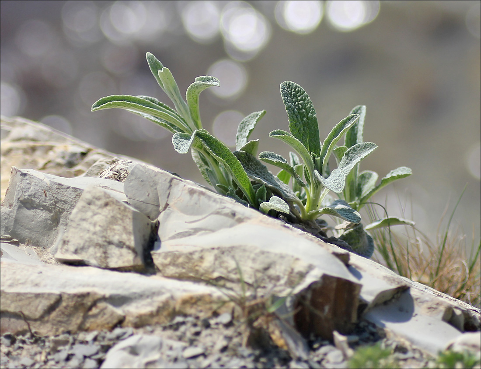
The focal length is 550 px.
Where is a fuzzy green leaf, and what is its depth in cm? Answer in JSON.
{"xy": [141, 108], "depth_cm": 34.4}
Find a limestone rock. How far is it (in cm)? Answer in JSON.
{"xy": [245, 251], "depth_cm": 26.5}
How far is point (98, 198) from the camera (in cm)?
29.0
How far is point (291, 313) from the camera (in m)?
0.250
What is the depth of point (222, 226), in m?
0.282
